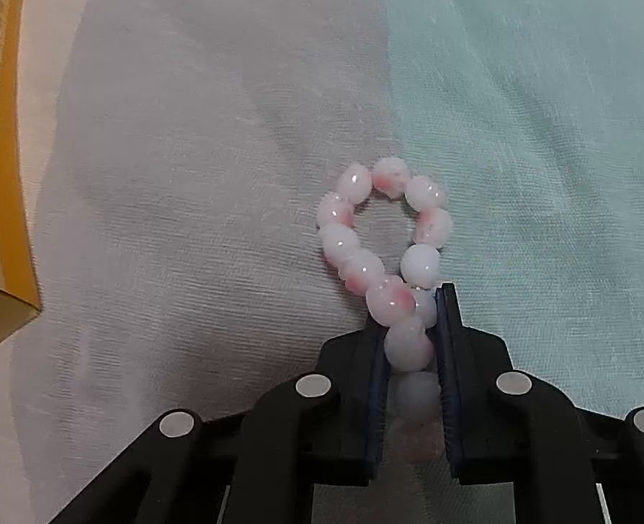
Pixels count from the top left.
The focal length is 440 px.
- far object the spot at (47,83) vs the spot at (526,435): the spot at (47,83)
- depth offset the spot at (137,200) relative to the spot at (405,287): 24 mm
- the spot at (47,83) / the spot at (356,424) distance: 194 mm
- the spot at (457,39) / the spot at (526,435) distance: 146 mm
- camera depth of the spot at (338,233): 129 mm
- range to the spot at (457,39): 151 mm
